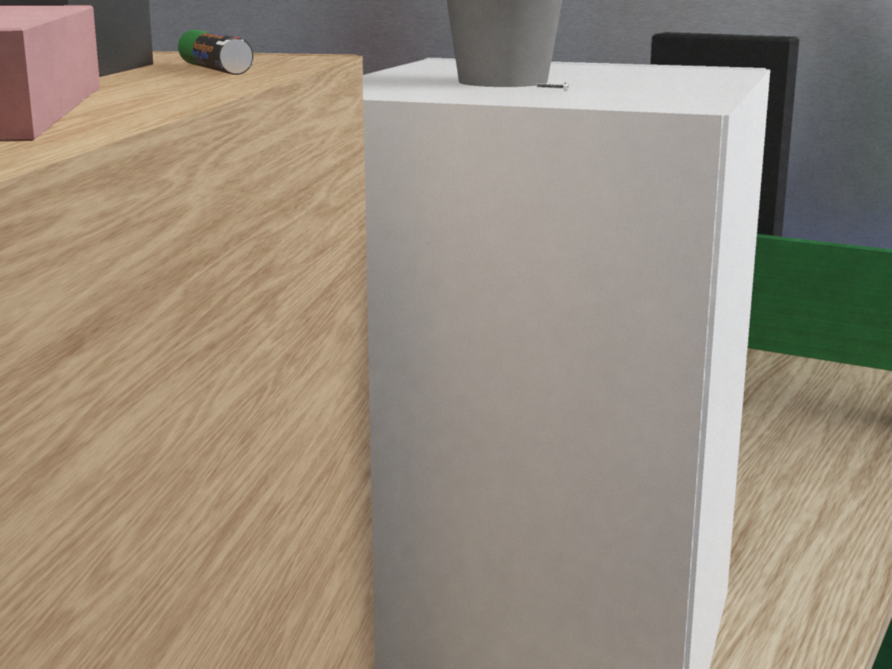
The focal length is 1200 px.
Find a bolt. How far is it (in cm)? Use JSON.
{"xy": [554, 86], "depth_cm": 81.4}
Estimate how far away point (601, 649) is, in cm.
82.3
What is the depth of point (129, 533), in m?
0.421
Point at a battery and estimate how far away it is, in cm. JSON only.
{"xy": [215, 51], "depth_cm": 59.2}
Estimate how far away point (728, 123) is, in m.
0.698
